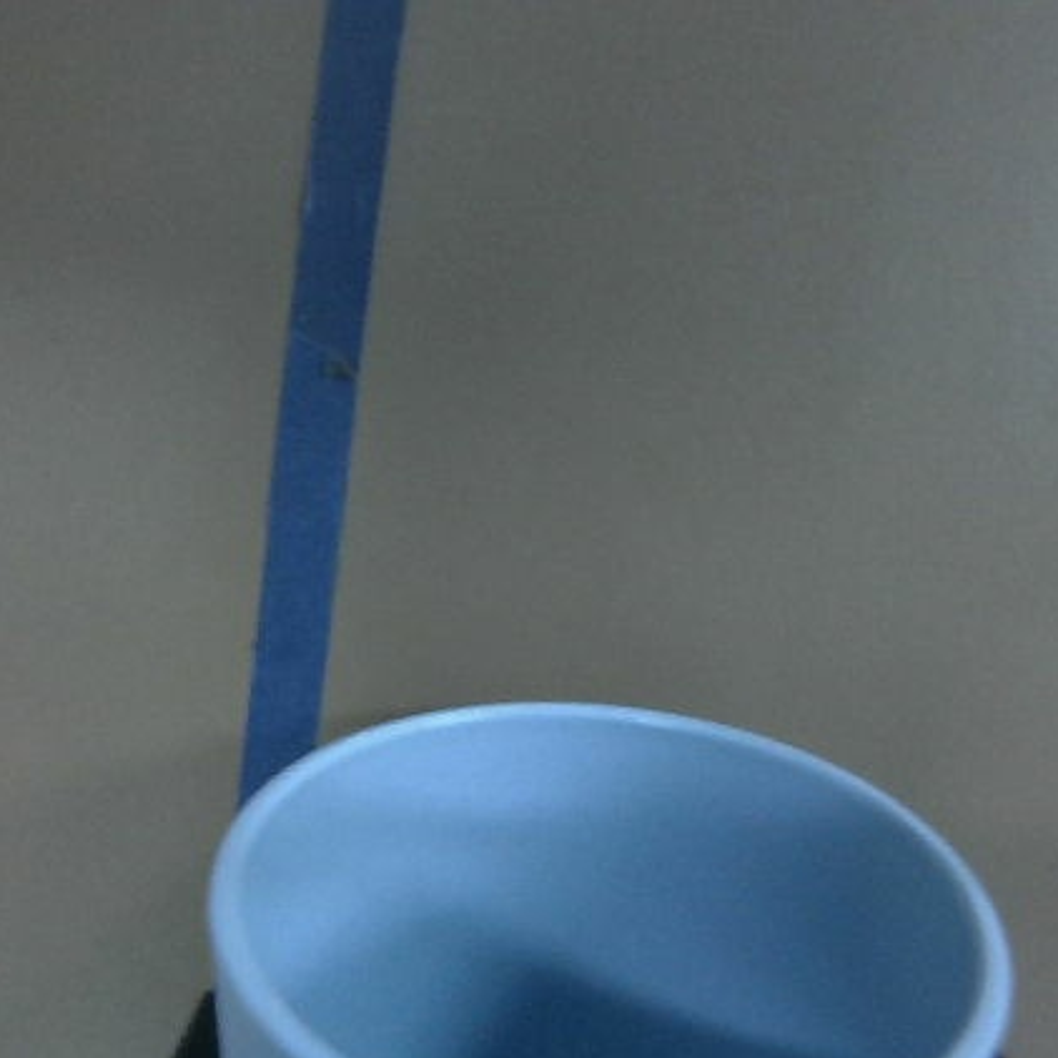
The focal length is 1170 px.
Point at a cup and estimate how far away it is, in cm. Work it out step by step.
Location: (673, 953)
Edge pixels: (214, 953), (1009, 953)
Size in pixels = 1009 - 214 = 795 px
True size ≈ 10.2 cm
Distance from the camera = focal length × true size / size in pixels = 1170 × 10.2 / 795 = 15.0 cm
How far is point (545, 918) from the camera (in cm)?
15.9
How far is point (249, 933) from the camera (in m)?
0.138
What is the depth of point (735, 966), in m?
0.154
